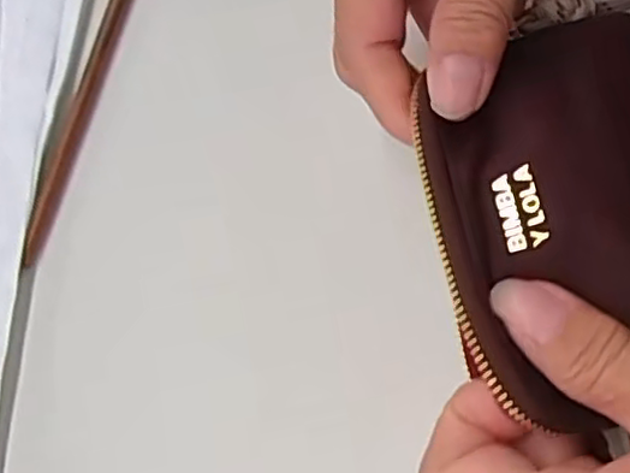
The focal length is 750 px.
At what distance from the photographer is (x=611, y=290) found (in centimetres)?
18.3

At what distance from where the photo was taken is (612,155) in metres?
0.189

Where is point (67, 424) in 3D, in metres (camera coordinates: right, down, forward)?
(-0.076, 0.058, 0.272)

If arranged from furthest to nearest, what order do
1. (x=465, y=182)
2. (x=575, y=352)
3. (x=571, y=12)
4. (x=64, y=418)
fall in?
(x=64, y=418)
(x=571, y=12)
(x=465, y=182)
(x=575, y=352)

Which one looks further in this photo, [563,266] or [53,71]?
[53,71]

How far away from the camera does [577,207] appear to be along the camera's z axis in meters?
0.187

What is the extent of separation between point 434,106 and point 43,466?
0.170 m

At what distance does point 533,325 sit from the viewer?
181mm

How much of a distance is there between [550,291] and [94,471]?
16.6 cm

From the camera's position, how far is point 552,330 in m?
0.179

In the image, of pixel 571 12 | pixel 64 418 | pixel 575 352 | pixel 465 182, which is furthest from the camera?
pixel 64 418

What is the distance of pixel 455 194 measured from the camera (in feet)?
0.649

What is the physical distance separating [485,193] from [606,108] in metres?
0.041

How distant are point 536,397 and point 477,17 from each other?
97mm

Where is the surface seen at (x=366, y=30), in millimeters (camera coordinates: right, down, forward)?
(15, -57, 204)

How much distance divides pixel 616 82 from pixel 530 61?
2.5cm

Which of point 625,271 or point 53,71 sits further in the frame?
point 53,71

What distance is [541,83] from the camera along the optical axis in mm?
197

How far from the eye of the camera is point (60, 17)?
0.296 meters

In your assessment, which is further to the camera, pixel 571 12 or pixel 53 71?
pixel 53 71

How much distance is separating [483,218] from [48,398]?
0.518 ft

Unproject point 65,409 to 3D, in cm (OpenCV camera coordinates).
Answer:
(-7.7, 5.4, 27.2)

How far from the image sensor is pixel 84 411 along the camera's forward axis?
274 mm
